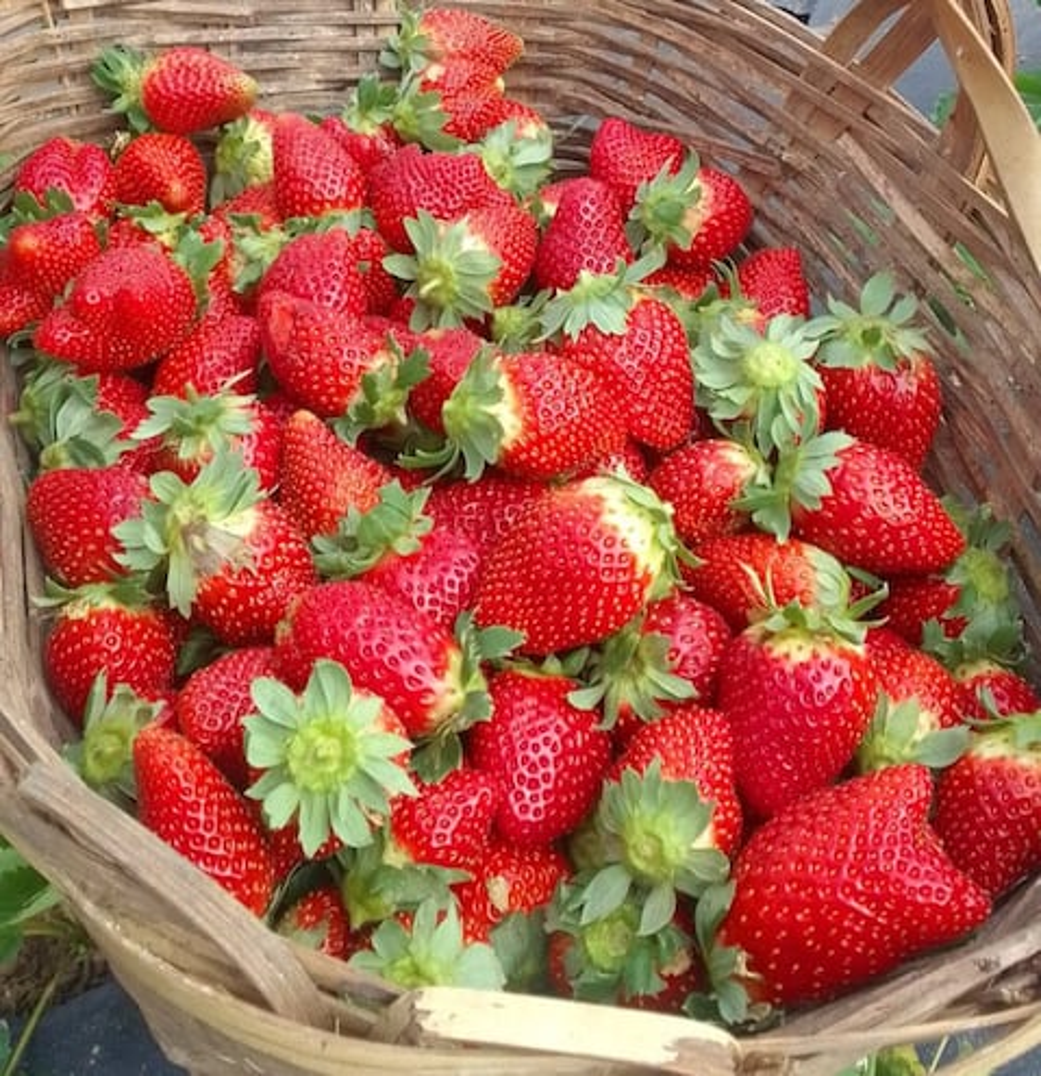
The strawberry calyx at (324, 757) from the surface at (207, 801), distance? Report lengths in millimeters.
Around 27 mm
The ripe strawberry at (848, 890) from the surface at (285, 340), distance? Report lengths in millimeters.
Around 191 mm
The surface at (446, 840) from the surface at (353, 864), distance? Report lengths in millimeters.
Around 19 mm
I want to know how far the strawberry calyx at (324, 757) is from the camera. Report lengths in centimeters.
Around 37.7 cm
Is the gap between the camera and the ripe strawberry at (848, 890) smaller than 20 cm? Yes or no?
No
